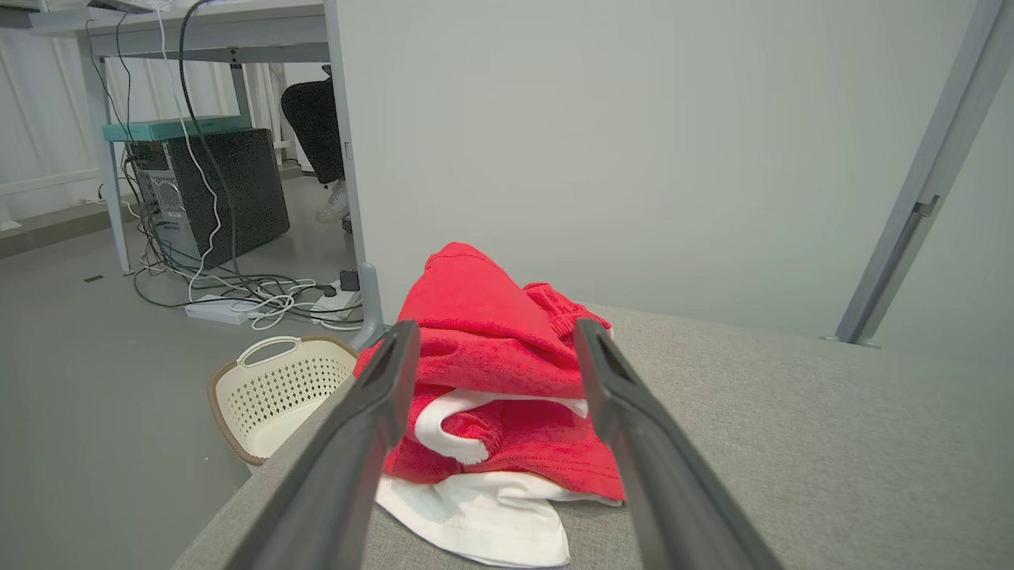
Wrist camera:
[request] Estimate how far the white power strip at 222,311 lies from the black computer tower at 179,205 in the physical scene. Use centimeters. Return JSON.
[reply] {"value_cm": 47.9}
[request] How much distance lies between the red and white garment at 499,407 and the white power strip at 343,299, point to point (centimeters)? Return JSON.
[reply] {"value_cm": 112.4}
